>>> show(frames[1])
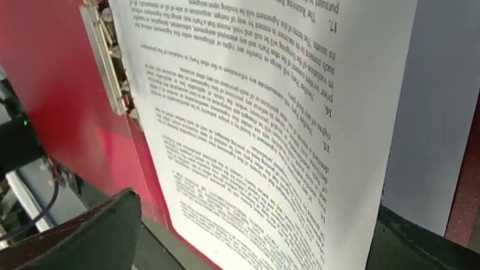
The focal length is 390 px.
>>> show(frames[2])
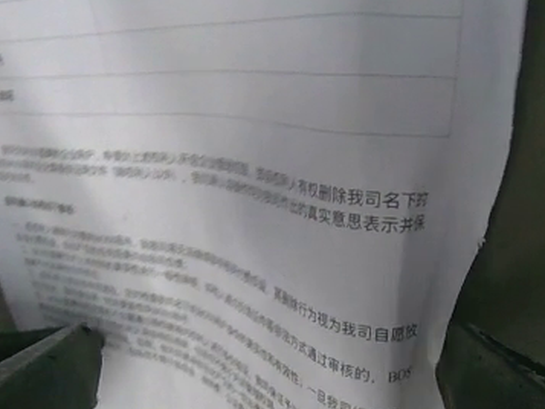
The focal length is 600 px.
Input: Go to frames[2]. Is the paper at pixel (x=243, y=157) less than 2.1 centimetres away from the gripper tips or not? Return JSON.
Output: {"value": false}
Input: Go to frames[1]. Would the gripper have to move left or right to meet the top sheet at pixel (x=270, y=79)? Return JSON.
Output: {"value": "right"}
